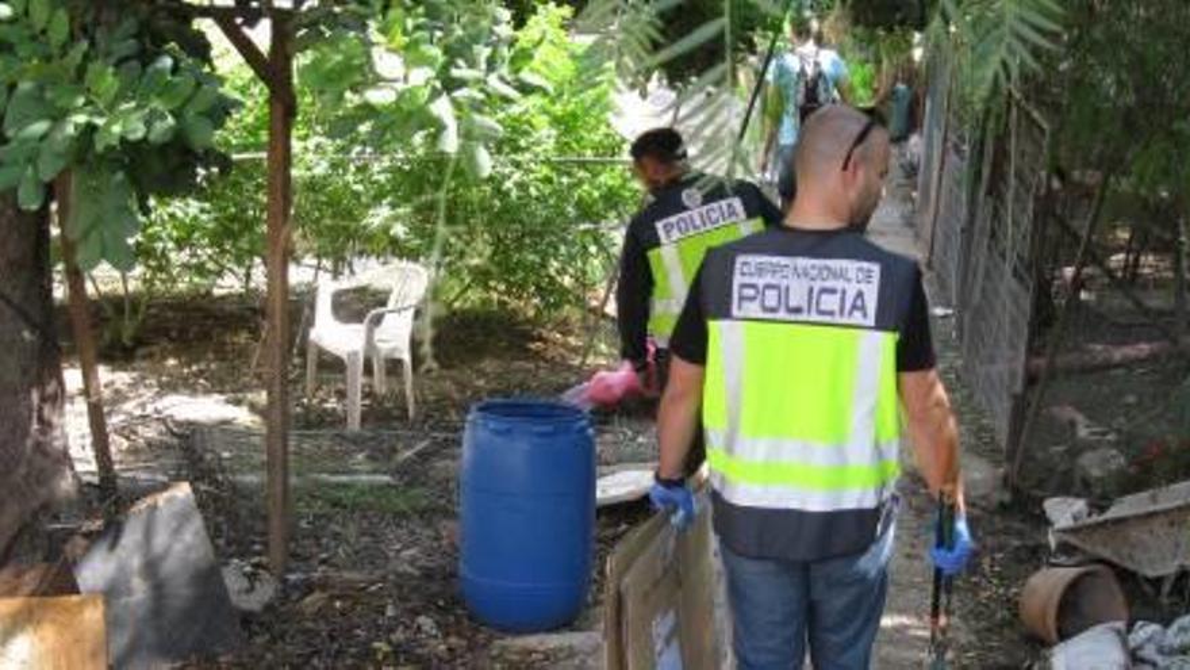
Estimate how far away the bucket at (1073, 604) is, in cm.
534.8
